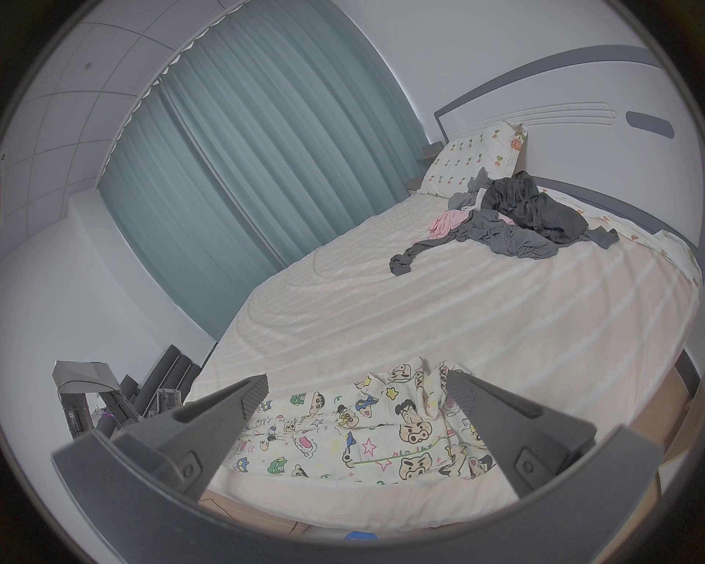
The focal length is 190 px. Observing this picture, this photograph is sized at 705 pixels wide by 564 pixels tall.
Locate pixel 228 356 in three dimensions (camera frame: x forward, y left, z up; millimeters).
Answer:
(835, 632, -379)

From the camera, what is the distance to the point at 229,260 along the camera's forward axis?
1.726 m

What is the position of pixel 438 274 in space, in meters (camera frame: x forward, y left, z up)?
(0.504, -0.242, 0.022)

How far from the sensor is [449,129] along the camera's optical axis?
929mm

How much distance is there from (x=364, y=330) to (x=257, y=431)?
379 mm

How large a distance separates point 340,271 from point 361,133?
1225 millimetres

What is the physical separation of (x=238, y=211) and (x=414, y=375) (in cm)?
184.0

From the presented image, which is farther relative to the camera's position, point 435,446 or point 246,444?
point 246,444

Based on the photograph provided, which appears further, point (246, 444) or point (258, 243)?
point (258, 243)

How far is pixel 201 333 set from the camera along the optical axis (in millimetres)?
2089

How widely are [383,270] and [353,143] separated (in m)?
1.238

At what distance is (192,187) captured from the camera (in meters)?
1.333

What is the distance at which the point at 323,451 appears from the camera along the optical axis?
0.268 meters

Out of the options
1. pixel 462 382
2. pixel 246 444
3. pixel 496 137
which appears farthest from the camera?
pixel 496 137

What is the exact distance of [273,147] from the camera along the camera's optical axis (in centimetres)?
127.6

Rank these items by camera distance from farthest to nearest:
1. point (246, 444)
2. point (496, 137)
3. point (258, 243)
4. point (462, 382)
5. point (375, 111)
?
1. point (258, 243)
2. point (375, 111)
3. point (496, 137)
4. point (246, 444)
5. point (462, 382)

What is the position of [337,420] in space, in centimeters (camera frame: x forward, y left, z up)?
(31.1, 2.6, -26.0)

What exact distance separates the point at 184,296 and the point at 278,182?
184.7 cm

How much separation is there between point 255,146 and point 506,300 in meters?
1.851

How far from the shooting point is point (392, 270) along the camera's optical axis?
618 millimetres

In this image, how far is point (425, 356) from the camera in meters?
0.344

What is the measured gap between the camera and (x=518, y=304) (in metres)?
0.299

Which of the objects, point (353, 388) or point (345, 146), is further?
point (345, 146)
